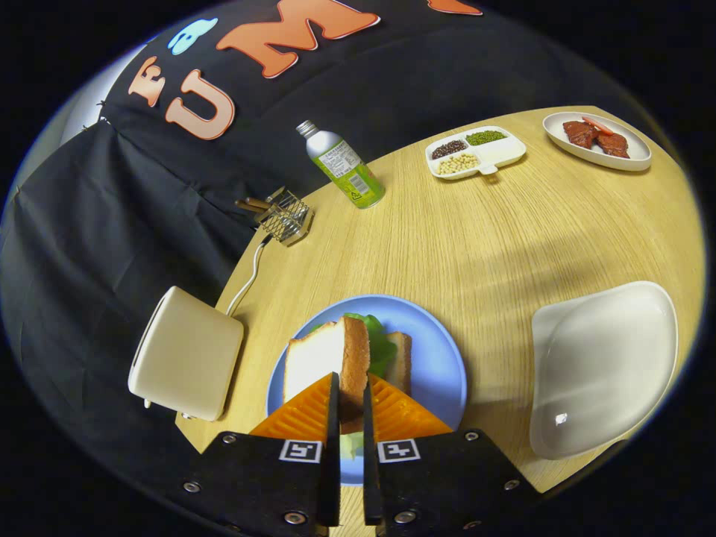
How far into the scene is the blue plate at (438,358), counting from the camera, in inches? The blue plate at (438,358) sits about 6.4 in away.
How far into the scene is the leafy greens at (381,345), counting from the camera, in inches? The leafy greens at (381,345) sits about 7.1 in away.
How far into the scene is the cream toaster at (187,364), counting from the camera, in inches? The cream toaster at (187,364) sits about 10.4 in away.
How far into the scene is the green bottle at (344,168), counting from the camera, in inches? The green bottle at (344,168) sits about 13.8 in away.
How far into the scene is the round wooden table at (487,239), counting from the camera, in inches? The round wooden table at (487,239) sits about 8.9 in away.
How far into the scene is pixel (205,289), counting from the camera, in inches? Pixel (205,289) sits about 36.9 in away.
